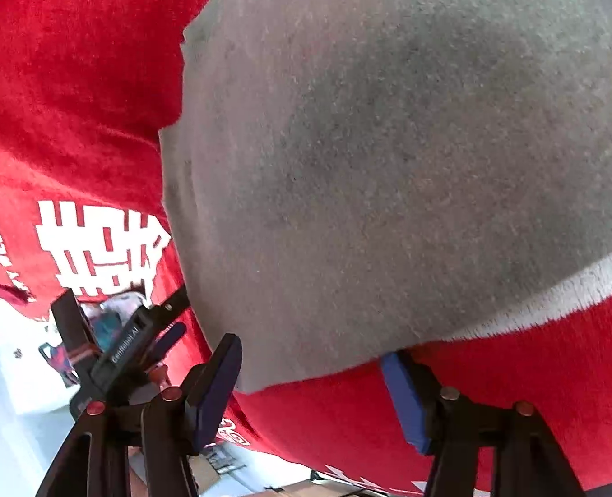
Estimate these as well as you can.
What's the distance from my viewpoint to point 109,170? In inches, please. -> ~11.7 inches
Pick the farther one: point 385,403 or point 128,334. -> point 128,334
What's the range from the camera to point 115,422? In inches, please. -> ~2.3 inches
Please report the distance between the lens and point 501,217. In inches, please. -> ~2.7 inches
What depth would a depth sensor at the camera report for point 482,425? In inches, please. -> ~2.3 inches
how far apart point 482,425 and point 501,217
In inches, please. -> ~2.5 inches
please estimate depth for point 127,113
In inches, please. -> ~9.3 inches
